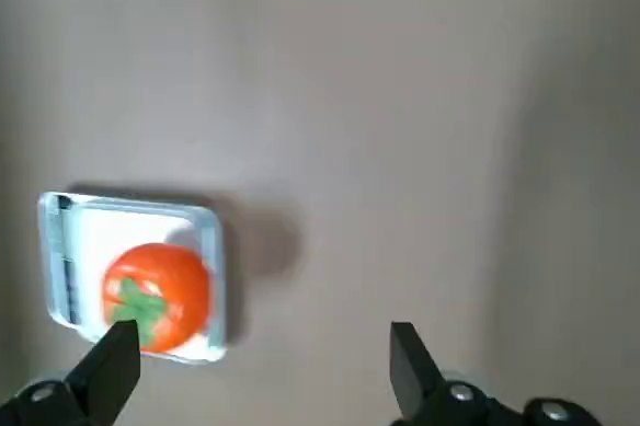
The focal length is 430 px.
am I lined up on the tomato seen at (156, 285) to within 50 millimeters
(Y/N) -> N
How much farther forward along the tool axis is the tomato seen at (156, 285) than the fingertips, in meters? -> 0.138
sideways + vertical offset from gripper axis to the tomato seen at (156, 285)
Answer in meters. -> left: 0.086, down: 0.038
